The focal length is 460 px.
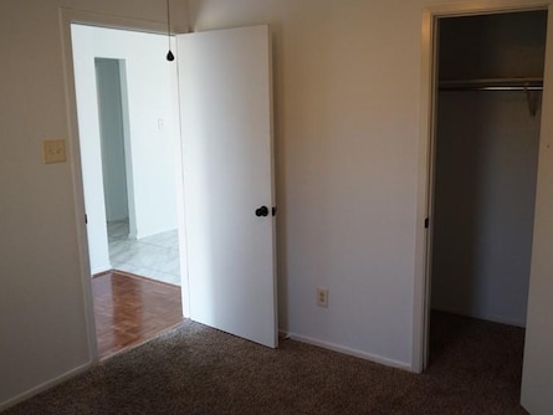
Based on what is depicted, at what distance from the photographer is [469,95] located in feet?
10.3

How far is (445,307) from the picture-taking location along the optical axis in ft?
11.6

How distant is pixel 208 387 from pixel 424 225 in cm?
152

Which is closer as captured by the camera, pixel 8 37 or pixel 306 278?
pixel 8 37

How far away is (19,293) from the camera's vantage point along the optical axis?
102 inches

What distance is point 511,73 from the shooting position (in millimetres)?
2993

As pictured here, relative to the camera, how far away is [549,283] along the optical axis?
203 centimetres

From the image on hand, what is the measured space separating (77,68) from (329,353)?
334cm

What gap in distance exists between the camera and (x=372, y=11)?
2.49 meters

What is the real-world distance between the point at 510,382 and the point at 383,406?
777mm

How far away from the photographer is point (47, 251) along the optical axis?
2.69 metres

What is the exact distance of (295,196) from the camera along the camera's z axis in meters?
3.00

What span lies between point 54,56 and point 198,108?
34.8 inches

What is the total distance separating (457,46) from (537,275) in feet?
5.95

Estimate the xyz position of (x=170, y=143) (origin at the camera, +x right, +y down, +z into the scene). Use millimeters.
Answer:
(-1270, -783, 5750)

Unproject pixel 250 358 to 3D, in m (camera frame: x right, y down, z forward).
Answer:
(-0.16, 0.95, 2.98)

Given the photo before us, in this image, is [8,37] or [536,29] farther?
[536,29]

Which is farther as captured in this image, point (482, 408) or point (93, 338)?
point (93, 338)

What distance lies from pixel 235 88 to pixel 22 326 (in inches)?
69.7

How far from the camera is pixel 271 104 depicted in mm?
2799

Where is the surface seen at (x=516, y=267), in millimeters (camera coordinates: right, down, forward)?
(1712, 432, 3169)
